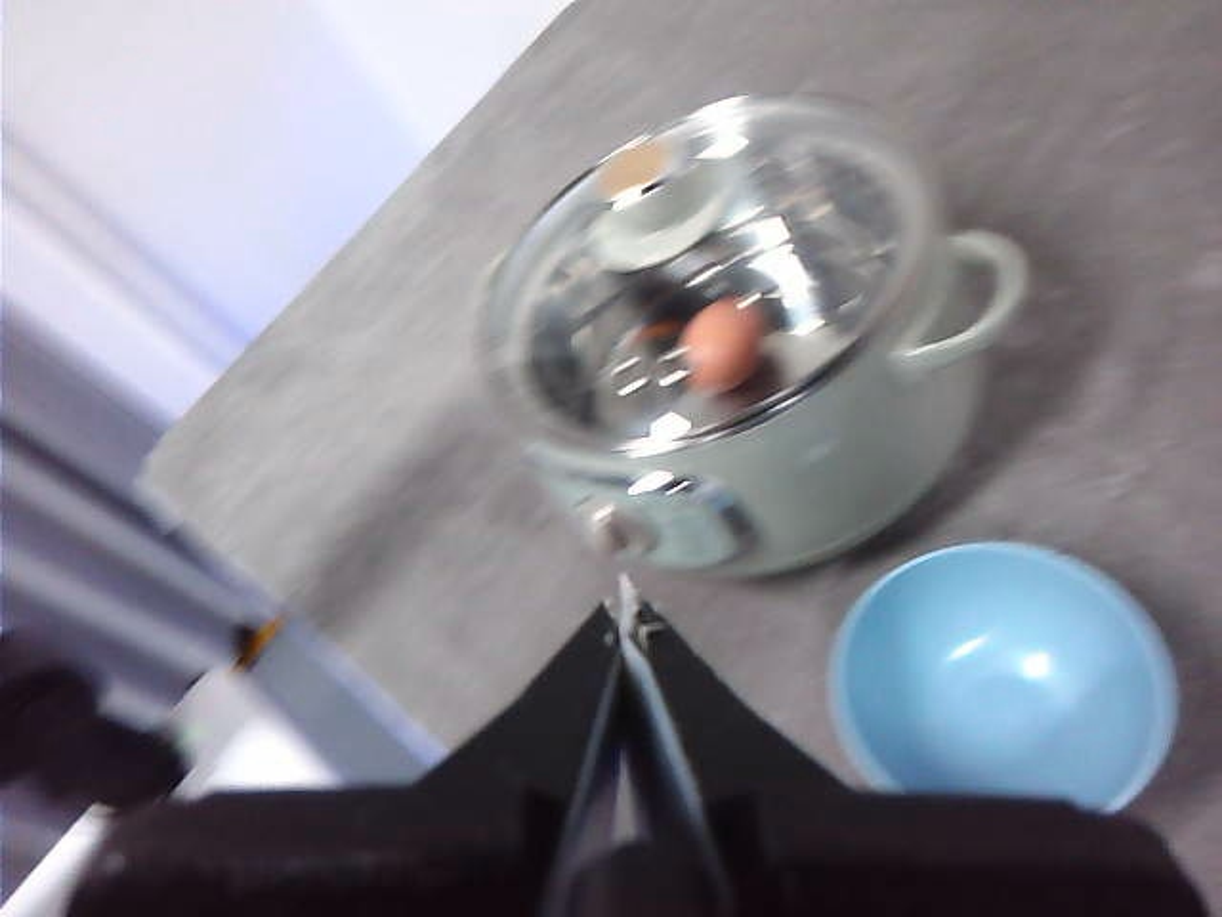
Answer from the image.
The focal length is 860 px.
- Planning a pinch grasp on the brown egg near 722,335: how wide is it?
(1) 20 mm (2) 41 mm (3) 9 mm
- 2
